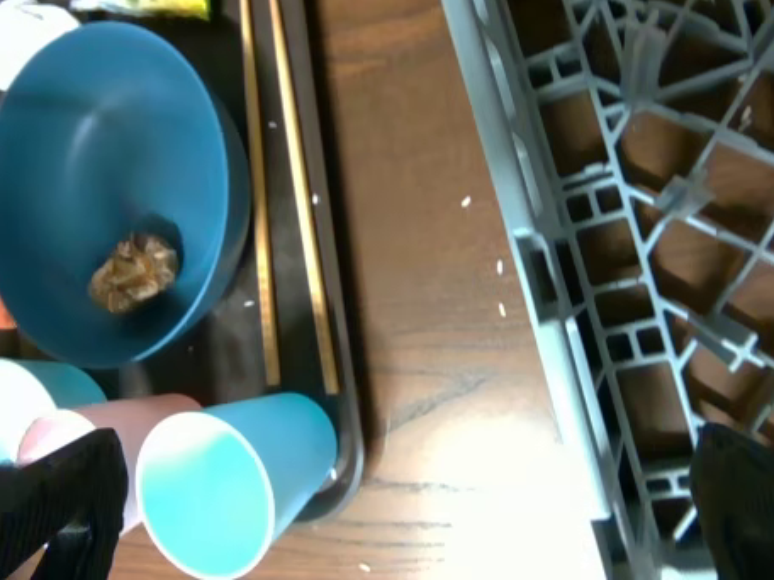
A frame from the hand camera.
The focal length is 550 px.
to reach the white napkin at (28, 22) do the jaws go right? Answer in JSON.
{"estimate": false}
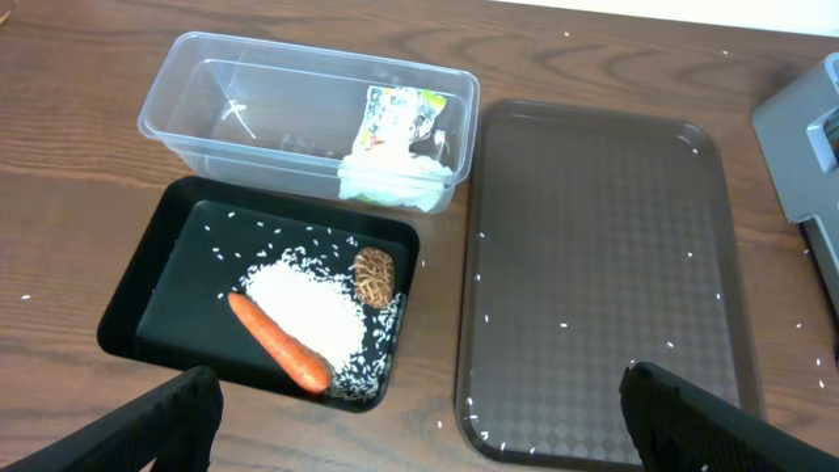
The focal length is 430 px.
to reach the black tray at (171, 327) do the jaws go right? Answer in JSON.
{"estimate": false}
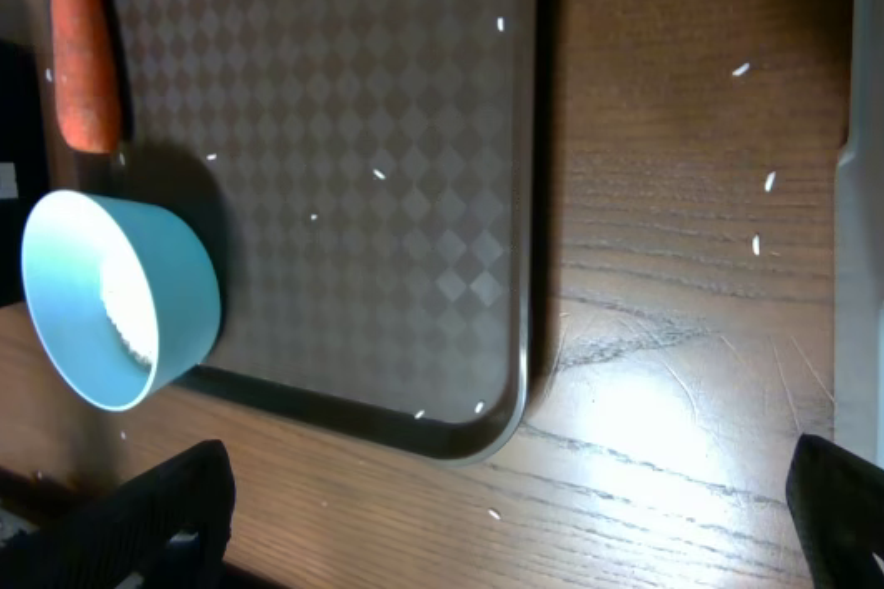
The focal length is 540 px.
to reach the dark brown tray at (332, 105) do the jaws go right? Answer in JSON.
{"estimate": false}
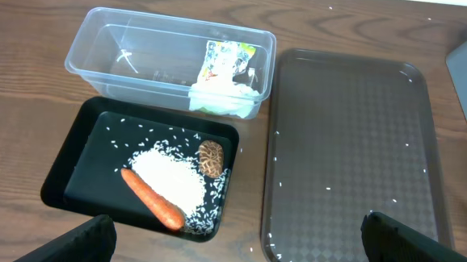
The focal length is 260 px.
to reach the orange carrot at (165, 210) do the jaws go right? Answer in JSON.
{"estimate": false}
